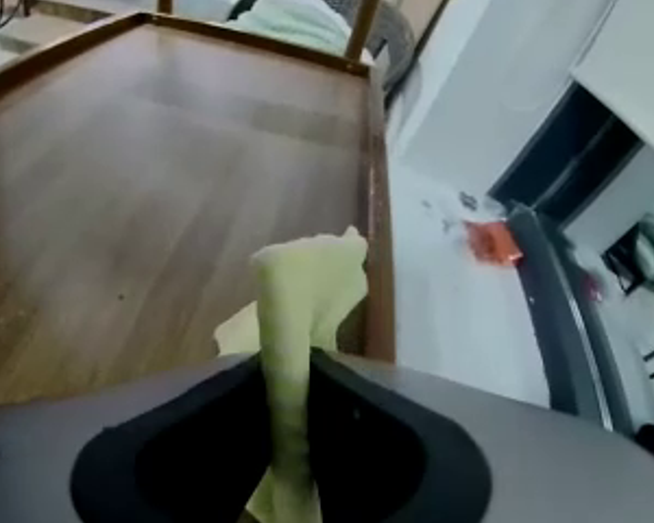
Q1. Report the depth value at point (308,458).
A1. 10 cm

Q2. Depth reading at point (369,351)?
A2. 13 cm

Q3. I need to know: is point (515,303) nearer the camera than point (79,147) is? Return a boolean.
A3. False

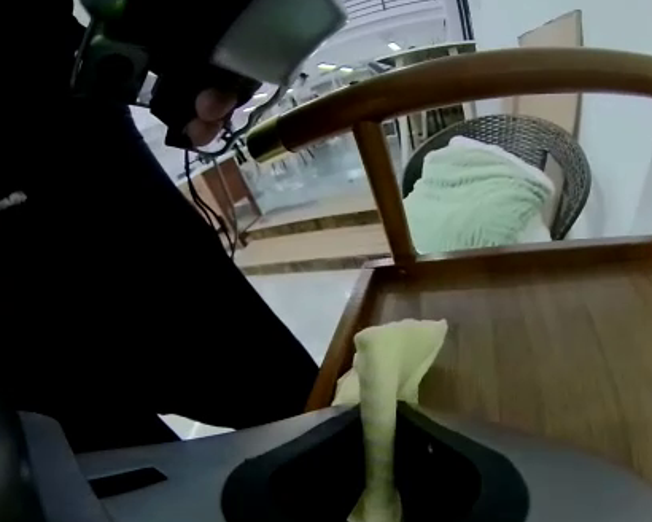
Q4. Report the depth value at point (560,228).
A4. 39 cm

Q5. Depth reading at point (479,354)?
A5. 11 cm

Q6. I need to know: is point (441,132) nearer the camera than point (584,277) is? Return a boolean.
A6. False

